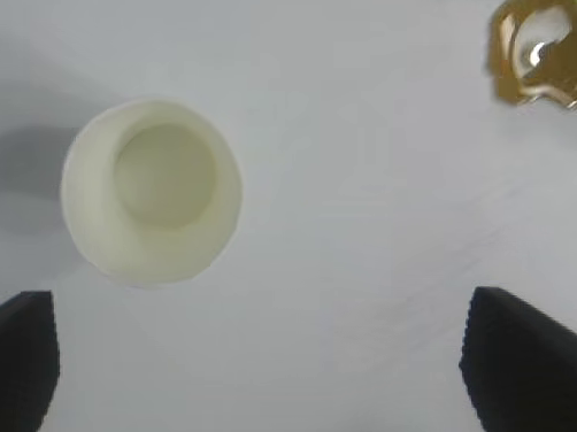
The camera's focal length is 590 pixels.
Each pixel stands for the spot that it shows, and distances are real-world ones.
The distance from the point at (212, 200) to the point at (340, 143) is 0.083 m.
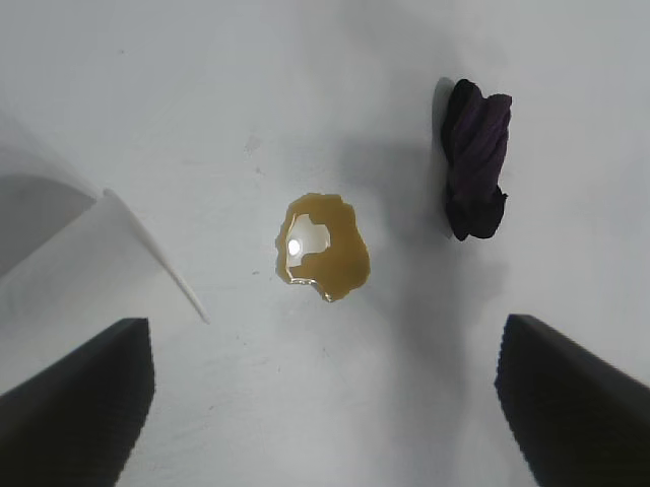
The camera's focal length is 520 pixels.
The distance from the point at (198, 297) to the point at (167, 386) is 0.050 m.
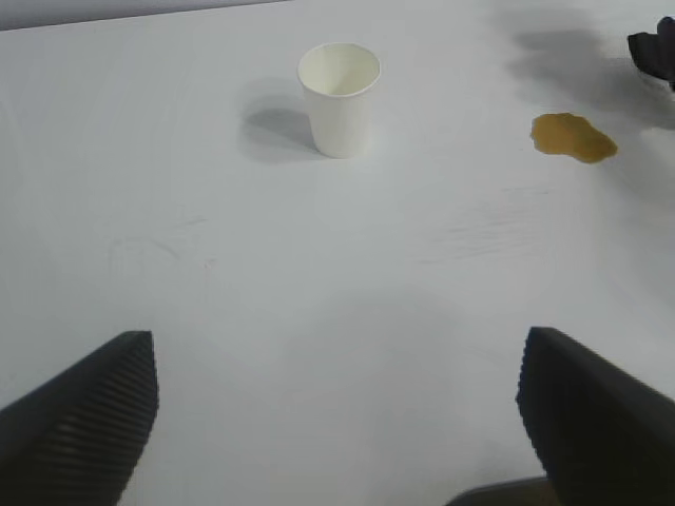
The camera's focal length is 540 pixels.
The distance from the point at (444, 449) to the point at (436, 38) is 0.460 m.
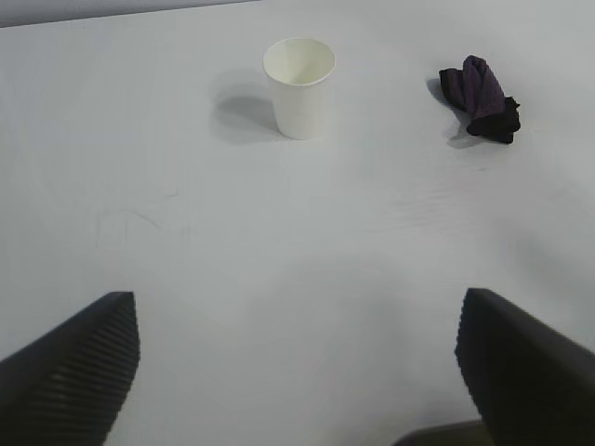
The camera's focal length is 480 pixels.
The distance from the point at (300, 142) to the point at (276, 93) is 0.067 m.
